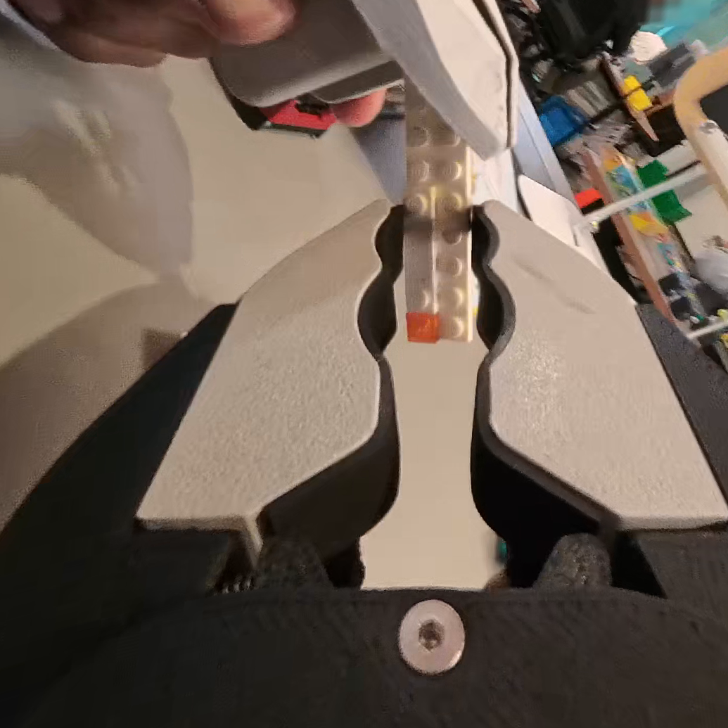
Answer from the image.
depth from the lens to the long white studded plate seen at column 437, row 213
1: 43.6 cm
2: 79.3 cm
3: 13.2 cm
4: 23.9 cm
3: 13.2 cm
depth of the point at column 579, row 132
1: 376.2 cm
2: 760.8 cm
1: 376.2 cm
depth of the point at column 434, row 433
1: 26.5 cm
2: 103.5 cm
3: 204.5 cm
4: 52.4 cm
1: 26.5 cm
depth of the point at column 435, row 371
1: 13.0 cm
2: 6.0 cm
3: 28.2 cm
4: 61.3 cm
3: 28.2 cm
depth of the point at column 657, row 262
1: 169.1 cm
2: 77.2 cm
1: 169.1 cm
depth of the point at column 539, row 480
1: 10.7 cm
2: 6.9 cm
2: 6.9 cm
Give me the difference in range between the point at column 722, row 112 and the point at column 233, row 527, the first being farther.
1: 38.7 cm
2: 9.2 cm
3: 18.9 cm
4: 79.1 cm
1: 38.7 cm
